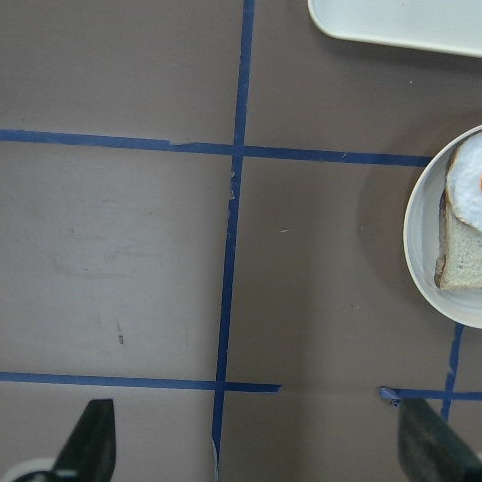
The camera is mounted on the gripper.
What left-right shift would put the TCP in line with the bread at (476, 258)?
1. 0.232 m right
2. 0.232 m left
1

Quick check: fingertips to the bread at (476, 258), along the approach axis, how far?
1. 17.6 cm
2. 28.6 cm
2

